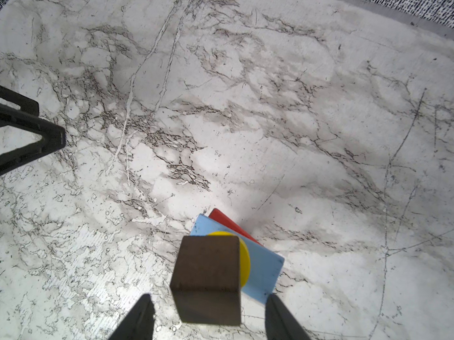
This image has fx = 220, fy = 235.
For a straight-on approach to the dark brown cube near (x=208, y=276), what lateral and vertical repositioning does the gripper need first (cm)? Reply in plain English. Move the gripper 0.0 centimetres right and 1.1 centimetres up.
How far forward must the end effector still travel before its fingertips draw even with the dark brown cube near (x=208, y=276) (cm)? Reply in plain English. Roughly 0.6 centimetres ahead of the tips.
